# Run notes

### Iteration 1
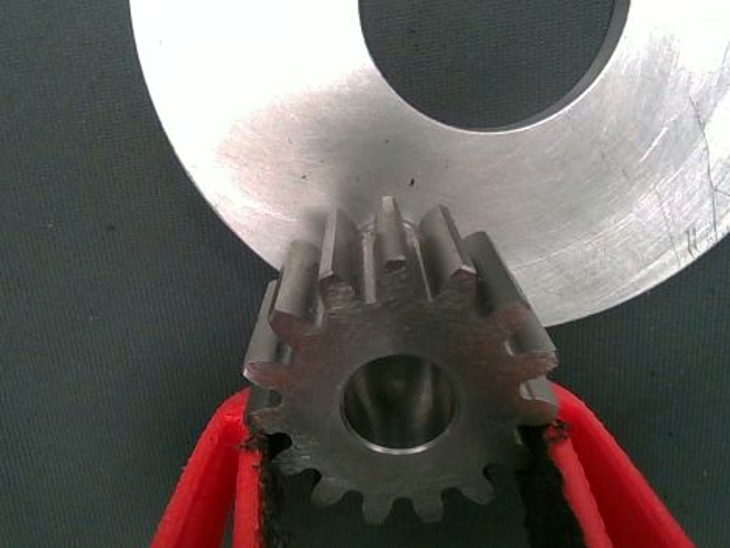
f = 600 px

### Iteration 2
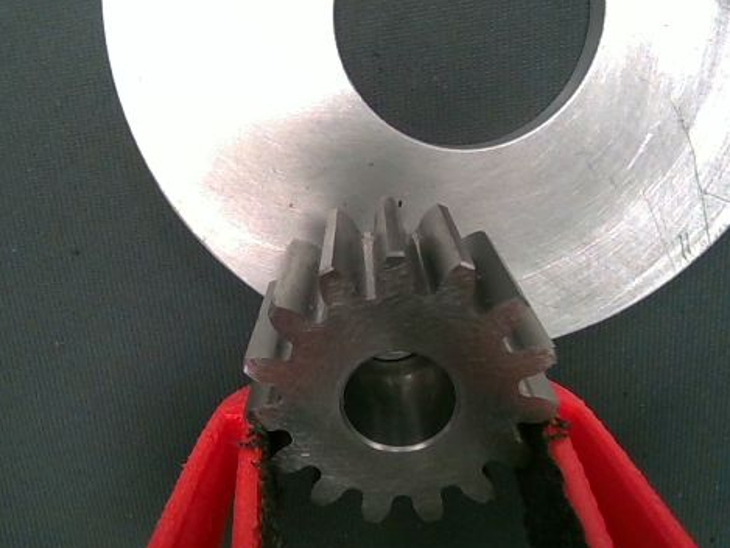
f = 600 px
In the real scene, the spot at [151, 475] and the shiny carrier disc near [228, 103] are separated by 9 centimetres, point to point.
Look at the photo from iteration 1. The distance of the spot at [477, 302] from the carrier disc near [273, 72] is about 6 centimetres.
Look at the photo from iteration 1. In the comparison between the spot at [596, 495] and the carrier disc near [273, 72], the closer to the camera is the spot at [596, 495].
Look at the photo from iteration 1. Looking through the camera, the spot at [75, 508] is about 15 centimetres away.
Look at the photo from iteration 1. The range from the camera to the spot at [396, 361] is 9 centimetres.
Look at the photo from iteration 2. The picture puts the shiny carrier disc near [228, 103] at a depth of 11 centimetres.
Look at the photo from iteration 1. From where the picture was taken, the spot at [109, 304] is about 13 centimetres away.
